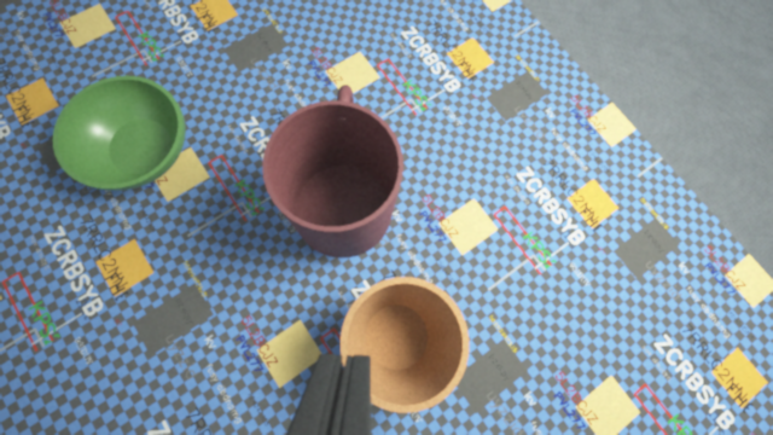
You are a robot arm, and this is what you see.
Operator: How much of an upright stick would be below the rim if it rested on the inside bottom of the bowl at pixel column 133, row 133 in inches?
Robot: 1.3
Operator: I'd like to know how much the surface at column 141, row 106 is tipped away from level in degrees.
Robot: 44
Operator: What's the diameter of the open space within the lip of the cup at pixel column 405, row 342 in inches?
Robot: 3.1
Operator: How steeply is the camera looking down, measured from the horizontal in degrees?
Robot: 75
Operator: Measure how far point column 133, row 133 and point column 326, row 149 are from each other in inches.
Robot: 7.5
